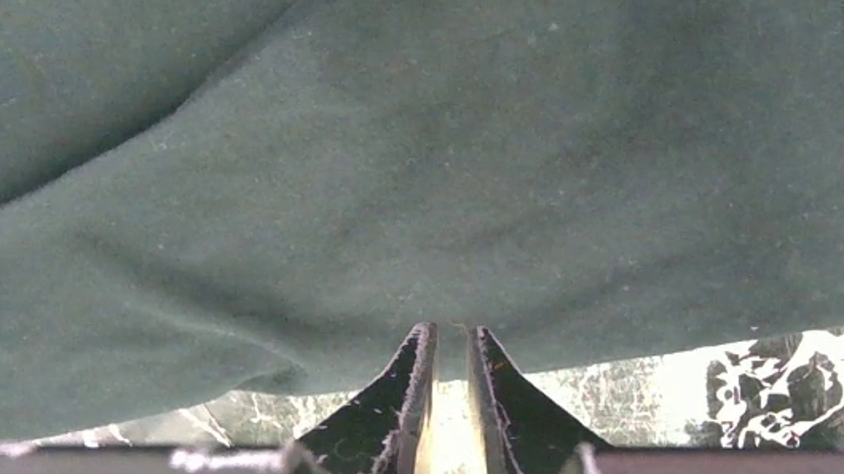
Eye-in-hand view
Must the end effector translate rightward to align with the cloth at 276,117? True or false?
False.
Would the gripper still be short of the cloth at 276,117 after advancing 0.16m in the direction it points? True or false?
False.
